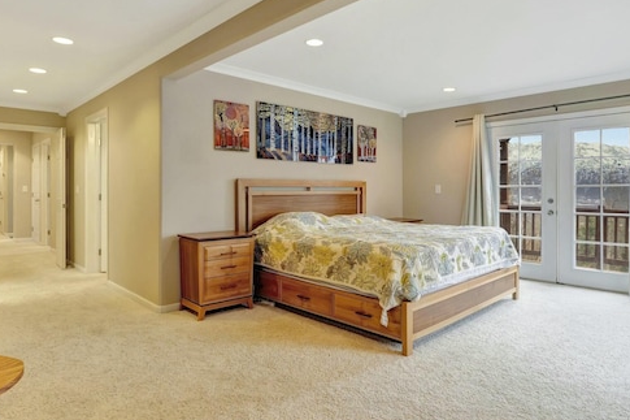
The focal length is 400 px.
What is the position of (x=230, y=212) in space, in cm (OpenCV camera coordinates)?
(-91, 2, 441)

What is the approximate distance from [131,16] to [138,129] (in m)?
1.44

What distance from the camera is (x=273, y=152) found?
15.5 ft

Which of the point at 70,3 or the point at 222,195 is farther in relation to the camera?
the point at 222,195

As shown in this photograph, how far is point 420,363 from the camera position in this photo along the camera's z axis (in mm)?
2723

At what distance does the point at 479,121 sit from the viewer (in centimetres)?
542

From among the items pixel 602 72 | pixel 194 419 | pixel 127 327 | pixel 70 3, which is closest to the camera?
pixel 194 419

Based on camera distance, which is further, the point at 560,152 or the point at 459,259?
the point at 560,152

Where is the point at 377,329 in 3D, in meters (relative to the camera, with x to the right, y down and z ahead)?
(0.48, 0.90, 3.06)

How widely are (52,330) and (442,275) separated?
10.5ft

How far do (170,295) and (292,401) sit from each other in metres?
2.17

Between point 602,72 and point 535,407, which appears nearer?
point 535,407

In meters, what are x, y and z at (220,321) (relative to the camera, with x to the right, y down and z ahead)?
(-0.83, 0.98, 3.64)

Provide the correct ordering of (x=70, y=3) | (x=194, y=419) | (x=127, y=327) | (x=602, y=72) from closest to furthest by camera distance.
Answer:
(x=194, y=419), (x=70, y=3), (x=127, y=327), (x=602, y=72)

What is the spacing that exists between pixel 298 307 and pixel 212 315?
81 cm

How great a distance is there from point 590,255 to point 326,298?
11.4 ft

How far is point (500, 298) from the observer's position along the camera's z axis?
4.02m

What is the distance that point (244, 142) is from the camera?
4480 millimetres

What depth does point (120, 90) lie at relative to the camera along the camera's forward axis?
4.68m

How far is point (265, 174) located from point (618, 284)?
167 inches

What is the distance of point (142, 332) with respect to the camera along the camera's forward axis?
134 inches

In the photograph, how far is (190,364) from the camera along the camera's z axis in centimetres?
275

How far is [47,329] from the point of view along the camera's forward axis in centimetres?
348
